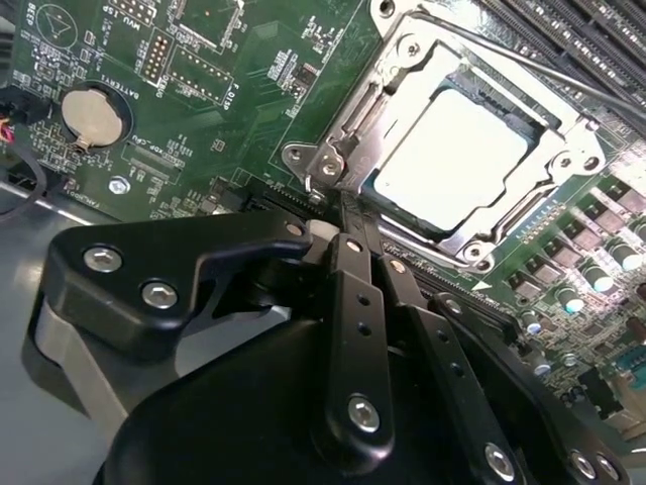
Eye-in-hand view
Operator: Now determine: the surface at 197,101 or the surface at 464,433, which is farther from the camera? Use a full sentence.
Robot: Of the surface at 197,101 and the surface at 464,433, the more distant from the viewpoint is the surface at 197,101.
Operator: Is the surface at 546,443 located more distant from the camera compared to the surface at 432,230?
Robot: No
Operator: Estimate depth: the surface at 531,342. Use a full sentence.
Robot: From the viewpoint of this photo, the surface at 531,342 is 0.200 meters away.
